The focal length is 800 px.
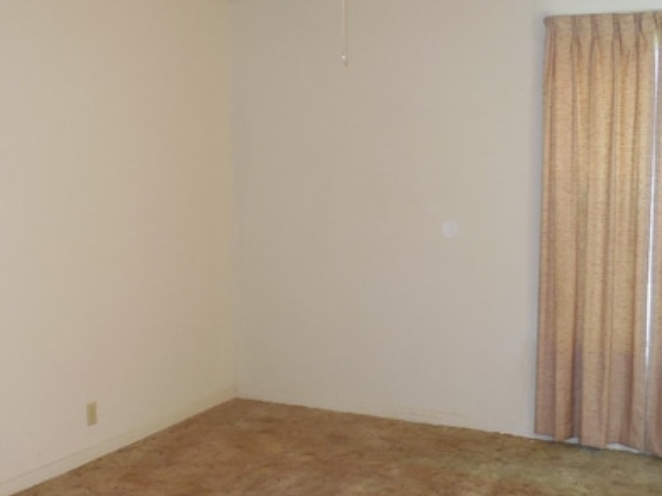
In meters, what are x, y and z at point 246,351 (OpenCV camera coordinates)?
(-0.55, 0.67, 5.16)

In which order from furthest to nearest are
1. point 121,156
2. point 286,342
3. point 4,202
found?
point 286,342 → point 121,156 → point 4,202

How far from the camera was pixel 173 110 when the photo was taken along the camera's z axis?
4586 mm

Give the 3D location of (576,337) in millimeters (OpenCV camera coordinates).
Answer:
(1274, 465, 4114)

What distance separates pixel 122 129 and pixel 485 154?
6.38 feet

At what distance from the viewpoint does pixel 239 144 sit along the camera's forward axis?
16.6ft

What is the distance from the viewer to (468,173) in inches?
173

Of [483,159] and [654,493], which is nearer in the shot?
[654,493]

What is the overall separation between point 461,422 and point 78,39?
2.89 metres

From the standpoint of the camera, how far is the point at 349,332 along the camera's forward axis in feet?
15.8

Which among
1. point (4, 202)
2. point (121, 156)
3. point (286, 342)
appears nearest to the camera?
point (4, 202)

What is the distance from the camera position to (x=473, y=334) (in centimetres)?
447

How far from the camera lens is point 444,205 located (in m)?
4.46

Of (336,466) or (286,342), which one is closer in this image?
(336,466)

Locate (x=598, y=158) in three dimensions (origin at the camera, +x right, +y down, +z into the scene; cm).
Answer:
(134, -45, 397)

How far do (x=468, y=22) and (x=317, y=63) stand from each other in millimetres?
937

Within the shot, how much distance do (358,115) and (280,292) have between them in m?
1.21

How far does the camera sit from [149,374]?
449cm

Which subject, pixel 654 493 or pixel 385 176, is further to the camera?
pixel 385 176

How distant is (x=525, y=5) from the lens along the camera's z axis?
4.15 metres

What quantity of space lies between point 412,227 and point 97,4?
205 cm

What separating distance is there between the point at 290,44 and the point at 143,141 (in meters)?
1.10

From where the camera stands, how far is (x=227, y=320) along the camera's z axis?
5122mm
